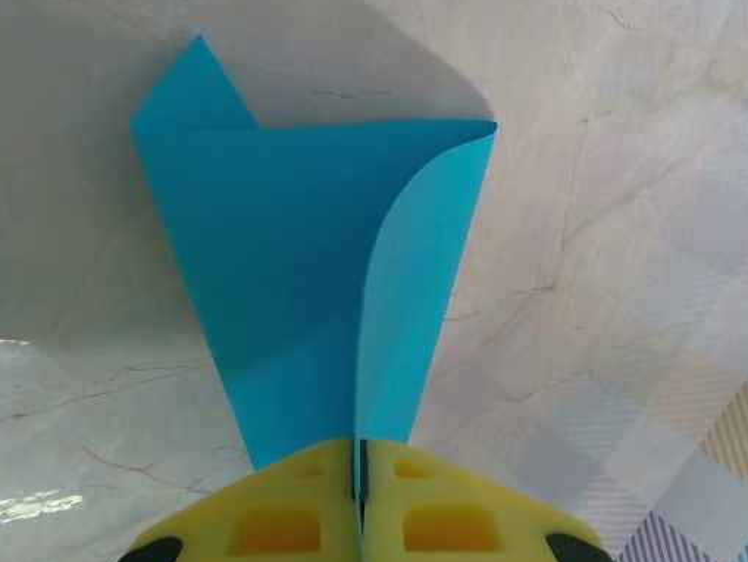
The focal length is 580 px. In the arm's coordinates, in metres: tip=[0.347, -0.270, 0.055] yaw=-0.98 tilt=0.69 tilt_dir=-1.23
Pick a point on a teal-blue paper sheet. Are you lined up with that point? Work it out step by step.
Teal-blue paper sheet: at (291, 253)
Going straight down, the gripper lands at: (264, 368)
Error right in the picture: about 0.009 m
Error up in the picture: about 0.023 m
Picture right, in the arm's axes = (cos(yaw), sin(yaw)) = (cos(-0.98), sin(-0.98)) = (0.557, -0.830)
Picture up, in the arm's axes = (-sin(yaw), cos(yaw)) = (0.830, 0.557)
Move = error right * picture right + error up * picture up = 0.009 * (0.557, -0.830) + 0.023 * (0.830, 0.557) = (0.024, 0.005) m
Target = tip + move = (0.347, -0.270) + (0.024, 0.005) = (0.371, -0.265) m
Length of the move = sqrt(0.024^2 + 0.005^2) = 0.025 m
Lined up (within 0.02 m)? 0.025 >= 0.02, so no
